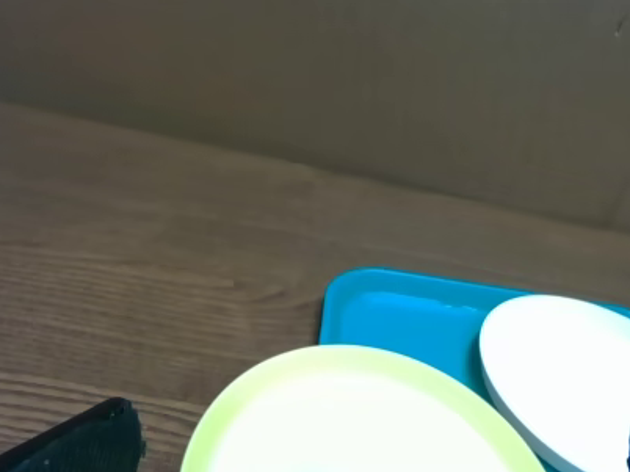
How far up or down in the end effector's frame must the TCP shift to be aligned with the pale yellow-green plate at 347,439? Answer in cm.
down 13.8 cm

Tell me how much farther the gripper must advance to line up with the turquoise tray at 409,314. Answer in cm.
26.3 cm

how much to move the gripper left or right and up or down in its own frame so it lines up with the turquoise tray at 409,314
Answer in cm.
right 2.0 cm and down 15.1 cm

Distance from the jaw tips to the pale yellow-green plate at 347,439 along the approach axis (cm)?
12.5 cm

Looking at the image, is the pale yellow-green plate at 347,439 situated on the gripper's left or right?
left

